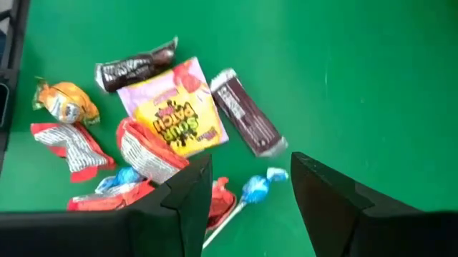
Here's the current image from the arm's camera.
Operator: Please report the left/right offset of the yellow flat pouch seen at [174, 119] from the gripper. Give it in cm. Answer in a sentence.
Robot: The lateral offset of the yellow flat pouch seen at [174, 119] from the gripper fingertips is 5.7 centimetres to the left.
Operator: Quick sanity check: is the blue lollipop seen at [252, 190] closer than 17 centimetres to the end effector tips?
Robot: Yep
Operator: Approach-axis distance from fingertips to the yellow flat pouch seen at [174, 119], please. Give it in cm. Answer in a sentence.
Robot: Counting only the direction the gripper points, the yellow flat pouch seen at [174, 119] is ahead of the jaw tips by 9.7 centimetres.
